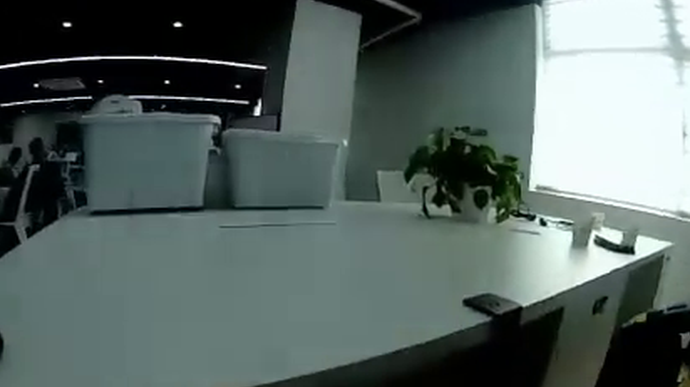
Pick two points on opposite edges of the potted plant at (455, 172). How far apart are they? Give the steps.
Actual size ≈ 39.2 cm
Opposite edges: (406, 170), (520, 176)
Size in pixels = √((520 - 406)² + (176 - 170)²) = 114 px
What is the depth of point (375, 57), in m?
4.21
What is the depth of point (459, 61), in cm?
307.3
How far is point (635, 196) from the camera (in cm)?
189.5
